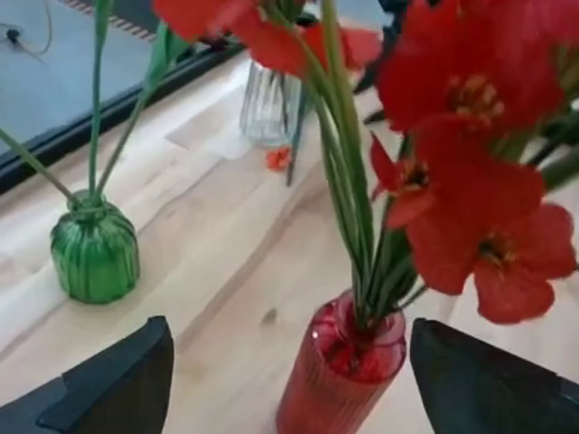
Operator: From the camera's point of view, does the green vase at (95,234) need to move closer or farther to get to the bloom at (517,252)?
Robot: Closer.
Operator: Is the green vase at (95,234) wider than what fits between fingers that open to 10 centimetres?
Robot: No.
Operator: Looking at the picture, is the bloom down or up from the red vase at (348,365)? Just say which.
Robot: Up.
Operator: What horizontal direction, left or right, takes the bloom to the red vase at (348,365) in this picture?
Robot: Left.
